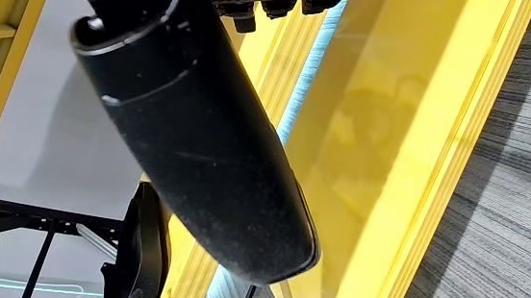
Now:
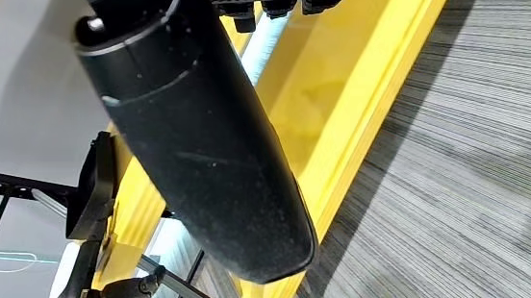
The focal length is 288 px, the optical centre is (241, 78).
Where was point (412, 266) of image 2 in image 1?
out of view
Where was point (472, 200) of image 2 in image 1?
out of view
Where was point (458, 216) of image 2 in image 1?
out of view
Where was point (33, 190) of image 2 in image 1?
[77, 225]
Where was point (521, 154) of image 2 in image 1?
out of view
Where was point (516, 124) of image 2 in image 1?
out of view
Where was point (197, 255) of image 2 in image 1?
[248, 290]
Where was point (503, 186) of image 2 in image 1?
out of view
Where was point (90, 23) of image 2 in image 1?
on the gripper
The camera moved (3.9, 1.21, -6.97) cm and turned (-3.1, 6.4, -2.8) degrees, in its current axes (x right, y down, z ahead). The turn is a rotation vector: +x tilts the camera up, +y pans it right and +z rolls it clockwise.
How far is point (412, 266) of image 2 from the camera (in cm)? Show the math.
Match in image 1: out of view, so can't triangulate
Estimated depth ≈ 60.2 cm
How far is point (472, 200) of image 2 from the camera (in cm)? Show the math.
Match in image 1: out of view, so can't triangulate
Estimated depth ≈ 56.1 cm
